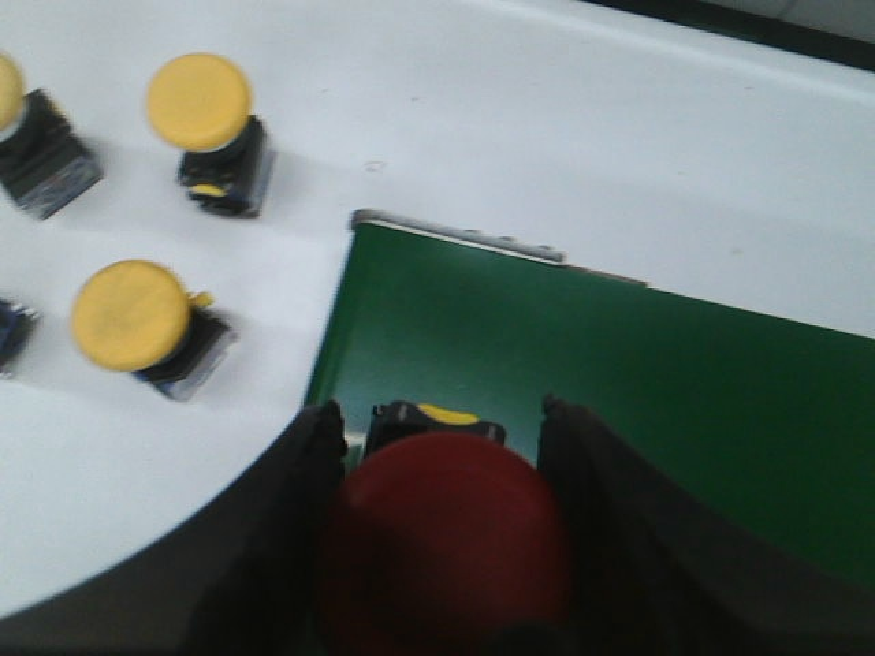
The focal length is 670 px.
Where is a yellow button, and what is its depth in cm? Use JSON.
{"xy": [198, 101], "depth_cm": 24.7}
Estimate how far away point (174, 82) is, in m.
0.249
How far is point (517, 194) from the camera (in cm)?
32.7
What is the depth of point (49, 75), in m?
0.325
